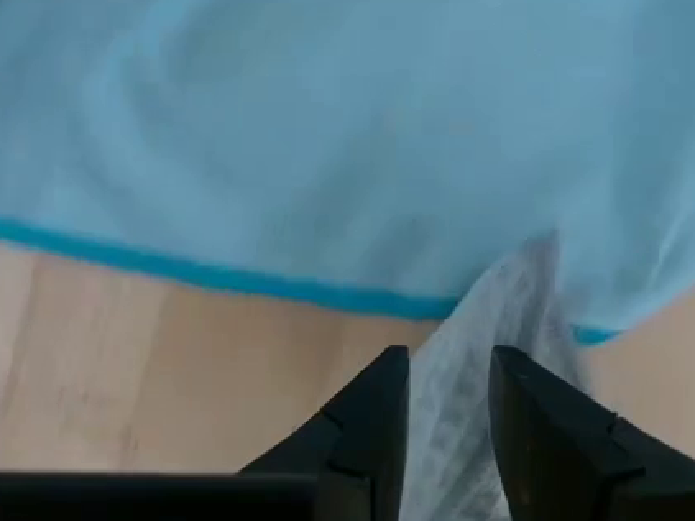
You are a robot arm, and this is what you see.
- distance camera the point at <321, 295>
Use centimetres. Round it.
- 15 centimeters
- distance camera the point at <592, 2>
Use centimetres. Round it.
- 14 centimeters
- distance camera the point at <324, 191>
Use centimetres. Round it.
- 14 centimeters
